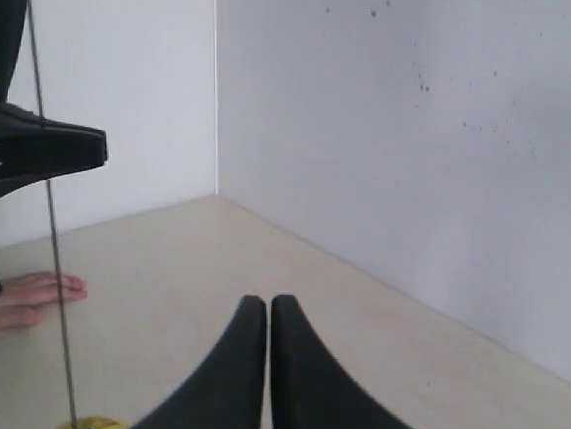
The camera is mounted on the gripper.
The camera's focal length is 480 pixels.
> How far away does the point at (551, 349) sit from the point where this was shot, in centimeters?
63.8
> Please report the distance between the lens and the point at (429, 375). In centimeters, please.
61.4
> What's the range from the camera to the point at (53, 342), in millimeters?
638
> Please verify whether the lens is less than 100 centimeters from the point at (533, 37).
Yes
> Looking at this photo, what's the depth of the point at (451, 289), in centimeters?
73.0
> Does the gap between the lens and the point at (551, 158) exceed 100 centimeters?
No
